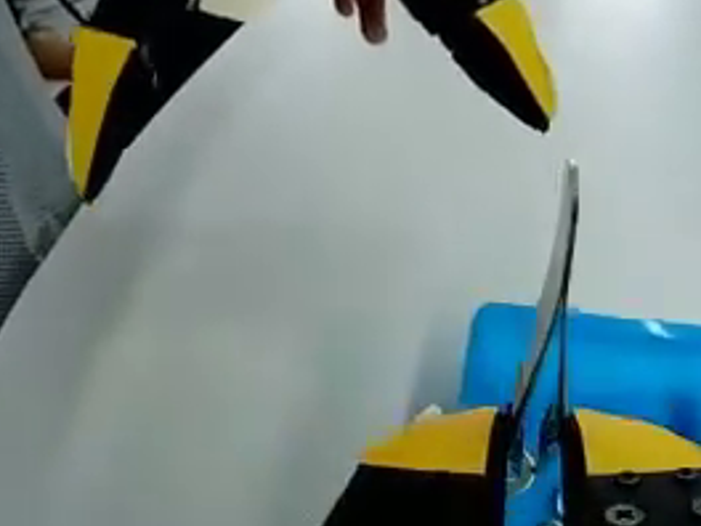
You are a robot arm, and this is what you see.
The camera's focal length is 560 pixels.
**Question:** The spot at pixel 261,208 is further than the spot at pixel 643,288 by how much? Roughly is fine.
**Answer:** ~6 centimeters

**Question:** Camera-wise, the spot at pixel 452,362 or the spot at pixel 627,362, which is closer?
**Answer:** the spot at pixel 627,362

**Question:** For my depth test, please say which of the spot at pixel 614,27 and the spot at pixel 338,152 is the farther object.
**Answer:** the spot at pixel 614,27

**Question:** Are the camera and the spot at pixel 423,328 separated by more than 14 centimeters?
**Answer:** yep

